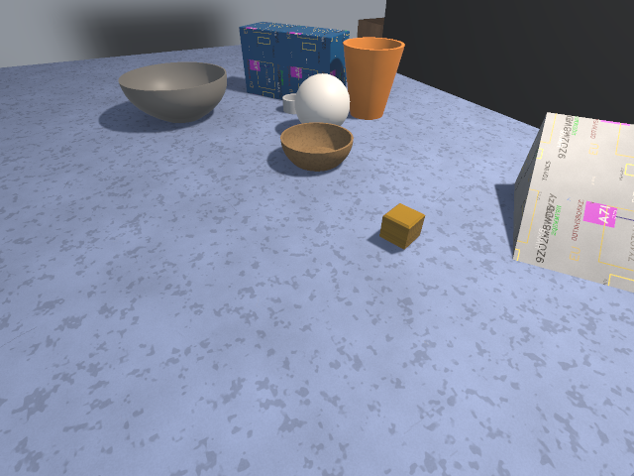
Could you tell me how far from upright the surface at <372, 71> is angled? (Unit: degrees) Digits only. 10
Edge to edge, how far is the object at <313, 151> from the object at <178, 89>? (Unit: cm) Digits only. 12.0
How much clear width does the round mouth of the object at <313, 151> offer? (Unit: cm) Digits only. 7.2
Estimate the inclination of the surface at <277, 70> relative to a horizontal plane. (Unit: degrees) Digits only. 90
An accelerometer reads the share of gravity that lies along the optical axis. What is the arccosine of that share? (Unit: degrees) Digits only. 49
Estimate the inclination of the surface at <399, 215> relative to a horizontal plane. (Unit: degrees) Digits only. 2
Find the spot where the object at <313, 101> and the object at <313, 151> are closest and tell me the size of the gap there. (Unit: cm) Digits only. 0.5
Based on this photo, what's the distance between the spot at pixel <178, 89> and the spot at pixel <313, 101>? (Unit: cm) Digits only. 15.5
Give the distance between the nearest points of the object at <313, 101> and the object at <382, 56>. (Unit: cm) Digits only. 2.6
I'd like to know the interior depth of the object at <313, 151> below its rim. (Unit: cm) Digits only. 2.4
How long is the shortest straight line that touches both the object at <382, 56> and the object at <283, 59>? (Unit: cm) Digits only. 1.5
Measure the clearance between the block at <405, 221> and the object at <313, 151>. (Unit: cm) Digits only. 9.4
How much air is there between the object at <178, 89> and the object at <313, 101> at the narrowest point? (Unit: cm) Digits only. 9.8
